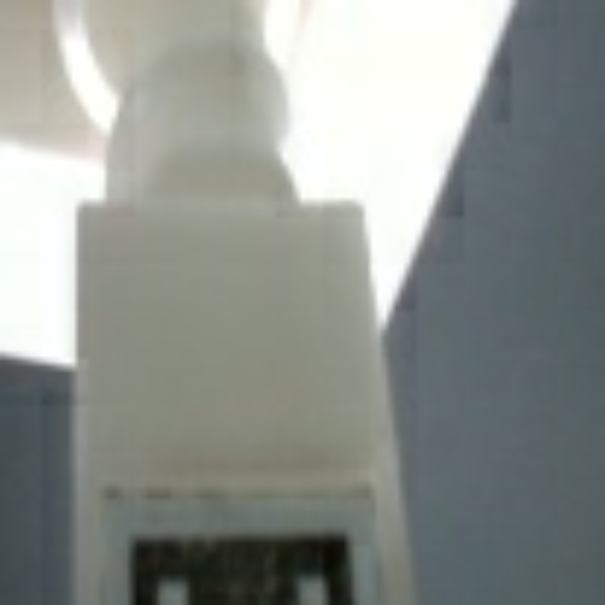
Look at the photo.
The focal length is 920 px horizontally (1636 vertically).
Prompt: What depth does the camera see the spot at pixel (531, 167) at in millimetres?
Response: 195 mm

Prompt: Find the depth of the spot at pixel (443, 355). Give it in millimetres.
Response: 216 mm

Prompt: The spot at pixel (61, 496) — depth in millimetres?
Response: 213 mm

